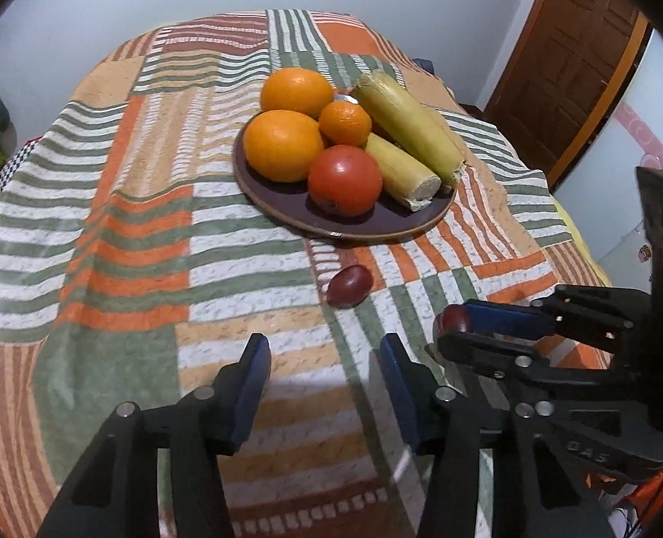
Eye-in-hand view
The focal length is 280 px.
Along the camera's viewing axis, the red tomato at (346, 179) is 164 mm out.
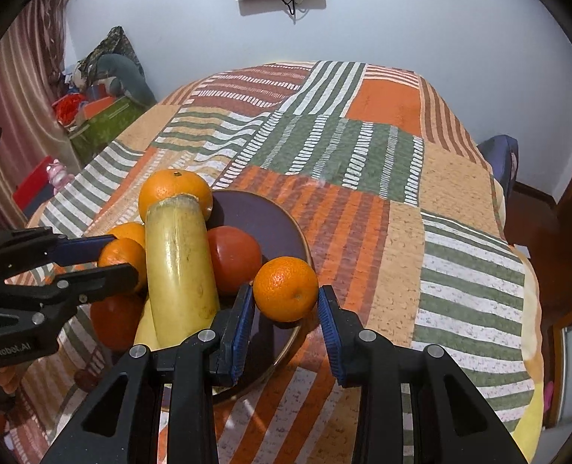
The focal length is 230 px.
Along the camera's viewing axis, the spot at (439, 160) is 235 mm out.
